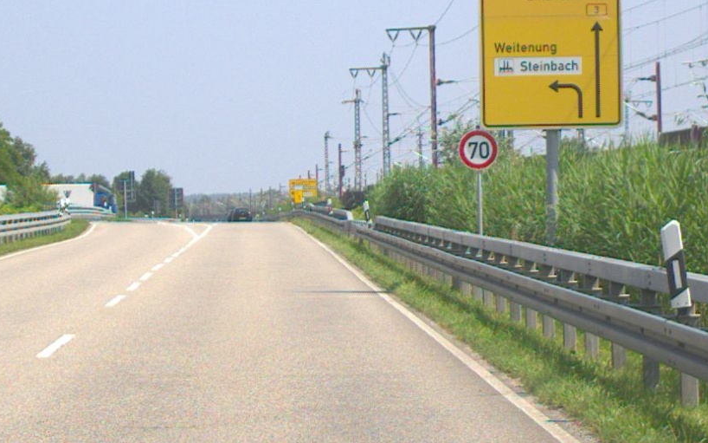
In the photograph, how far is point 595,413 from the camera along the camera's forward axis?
19.1 m

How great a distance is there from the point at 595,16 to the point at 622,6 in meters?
0.43

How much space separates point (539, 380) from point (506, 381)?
1.25 ft

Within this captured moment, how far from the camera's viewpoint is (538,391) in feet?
69.6

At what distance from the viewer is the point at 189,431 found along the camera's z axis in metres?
17.5

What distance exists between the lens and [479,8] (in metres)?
44.0

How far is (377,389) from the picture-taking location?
21349 mm

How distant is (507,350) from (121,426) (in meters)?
8.15

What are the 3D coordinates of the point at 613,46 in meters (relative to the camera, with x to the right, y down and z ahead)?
(3.83, -2.57, 44.01)

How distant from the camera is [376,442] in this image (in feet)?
55.8

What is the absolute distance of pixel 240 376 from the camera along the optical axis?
74.1ft

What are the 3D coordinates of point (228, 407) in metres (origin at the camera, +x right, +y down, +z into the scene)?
(-0.83, 1.22, 19.55)

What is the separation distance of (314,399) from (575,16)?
79.7 ft

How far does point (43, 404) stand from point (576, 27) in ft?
82.7

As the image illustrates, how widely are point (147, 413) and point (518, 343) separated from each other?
7.79 metres

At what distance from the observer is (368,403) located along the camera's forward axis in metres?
20.0

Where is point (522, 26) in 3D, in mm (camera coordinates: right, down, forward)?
(2500, -2873, 44091)

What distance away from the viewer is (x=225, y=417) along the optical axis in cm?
1876
